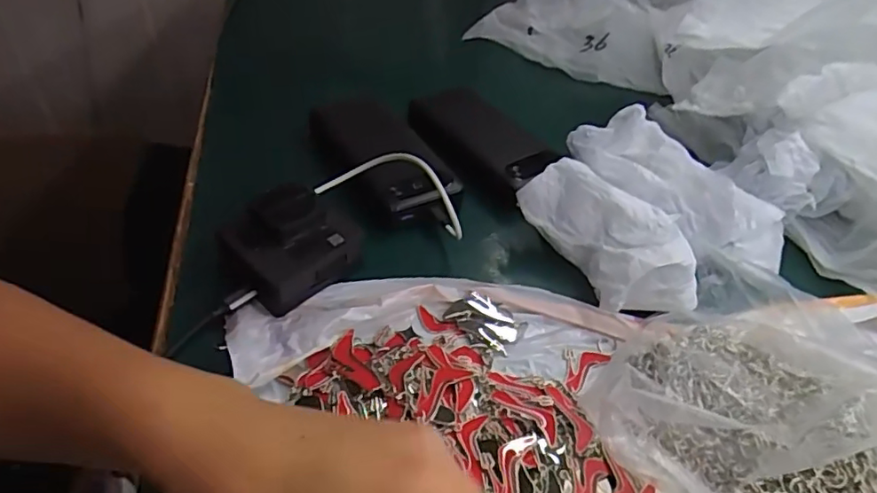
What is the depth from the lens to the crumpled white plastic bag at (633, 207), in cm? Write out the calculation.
Edge pixels: (579, 126), (776, 274)
Actual size across the line of sight ≈ 18.7 cm
Apparent size = √((776 − 579)² + (274 − 126)²) = 246 px
Focal length ≈ 590 px
Distance from the camera = focal length × actual size / apparent size = 590 × 18.7 / 246 = 44.8 cm
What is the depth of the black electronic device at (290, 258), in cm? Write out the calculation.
Edge pixels: (255, 298), (348, 216)
Actual size across the line of sight ≈ 8.4 cm
Apparent size = √((348 − 255)² + (298 − 216)²) = 124 px
Distance from the camera = focal length × actual size / apparent size = 590 × 8.4 / 124 = 40.0 cm
